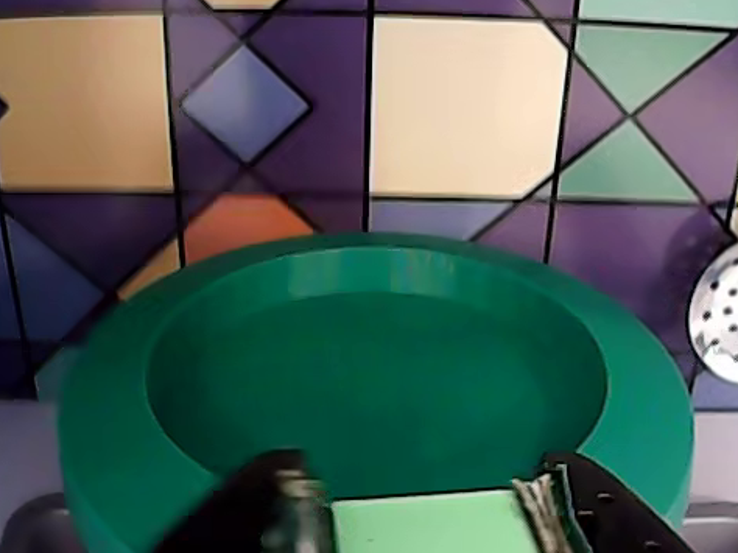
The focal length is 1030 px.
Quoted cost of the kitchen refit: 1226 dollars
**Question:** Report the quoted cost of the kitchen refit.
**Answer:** The quoted cost of the kitchen refit is 1226 dollars.

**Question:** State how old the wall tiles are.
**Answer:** Can't tell from the photo

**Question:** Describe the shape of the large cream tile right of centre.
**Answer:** Roughly square with some cut corners

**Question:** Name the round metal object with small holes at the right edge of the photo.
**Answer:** A perforated metal strainer or skimmer

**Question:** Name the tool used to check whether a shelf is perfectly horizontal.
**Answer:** A spirit level

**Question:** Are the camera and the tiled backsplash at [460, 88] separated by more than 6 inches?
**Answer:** Yes

